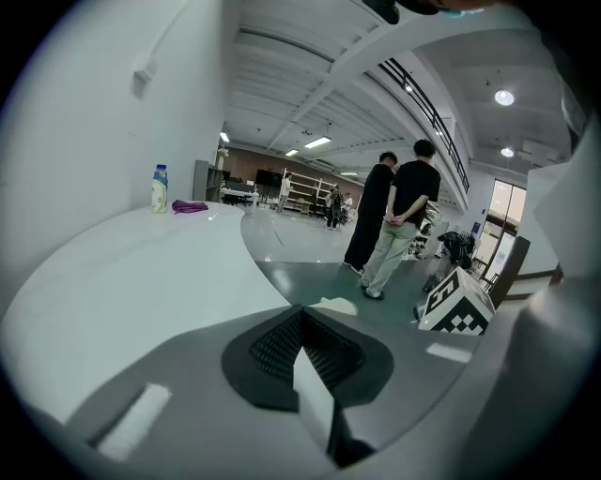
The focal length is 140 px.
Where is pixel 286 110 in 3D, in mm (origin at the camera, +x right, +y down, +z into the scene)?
(-243, -2694, 2393)

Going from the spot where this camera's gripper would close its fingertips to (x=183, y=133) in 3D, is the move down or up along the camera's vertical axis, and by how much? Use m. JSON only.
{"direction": "up", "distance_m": 0.803}

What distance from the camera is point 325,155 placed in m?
4.331

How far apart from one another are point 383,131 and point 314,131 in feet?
5.716

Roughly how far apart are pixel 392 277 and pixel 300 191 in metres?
4.061

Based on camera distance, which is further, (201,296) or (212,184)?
(212,184)

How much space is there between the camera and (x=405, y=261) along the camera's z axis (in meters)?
2.990

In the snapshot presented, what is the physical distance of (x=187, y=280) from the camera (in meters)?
0.216

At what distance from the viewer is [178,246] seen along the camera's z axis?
0.990ft

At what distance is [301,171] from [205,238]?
514.8cm

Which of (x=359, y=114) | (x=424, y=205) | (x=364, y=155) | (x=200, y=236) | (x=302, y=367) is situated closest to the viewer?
(x=302, y=367)

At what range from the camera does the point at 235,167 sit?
15.180ft

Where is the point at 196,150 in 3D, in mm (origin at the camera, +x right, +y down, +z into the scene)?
(-976, -834, 1059)

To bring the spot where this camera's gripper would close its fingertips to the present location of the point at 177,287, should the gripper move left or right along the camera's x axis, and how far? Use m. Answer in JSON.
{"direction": "left", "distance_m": 0.217}

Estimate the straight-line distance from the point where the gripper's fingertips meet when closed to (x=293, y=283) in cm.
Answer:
148.1

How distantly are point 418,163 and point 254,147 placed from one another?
502.9 centimetres

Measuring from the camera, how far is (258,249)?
7.715ft

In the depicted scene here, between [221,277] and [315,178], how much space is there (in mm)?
5301

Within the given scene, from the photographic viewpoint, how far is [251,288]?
0.835 feet

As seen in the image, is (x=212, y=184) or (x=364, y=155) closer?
(x=212, y=184)

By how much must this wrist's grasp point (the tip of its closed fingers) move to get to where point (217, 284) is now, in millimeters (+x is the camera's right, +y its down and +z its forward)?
(-159, 36, 125)

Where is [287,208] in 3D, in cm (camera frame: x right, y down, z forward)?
(-40.6, -109.1, 534.9)

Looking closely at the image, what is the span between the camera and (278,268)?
1.732m

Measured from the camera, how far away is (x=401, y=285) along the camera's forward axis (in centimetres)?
187.3

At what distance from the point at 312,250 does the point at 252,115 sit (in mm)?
3578

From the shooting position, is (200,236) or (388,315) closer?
(200,236)

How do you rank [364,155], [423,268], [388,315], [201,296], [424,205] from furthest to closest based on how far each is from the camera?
[364,155]
[423,268]
[388,315]
[424,205]
[201,296]
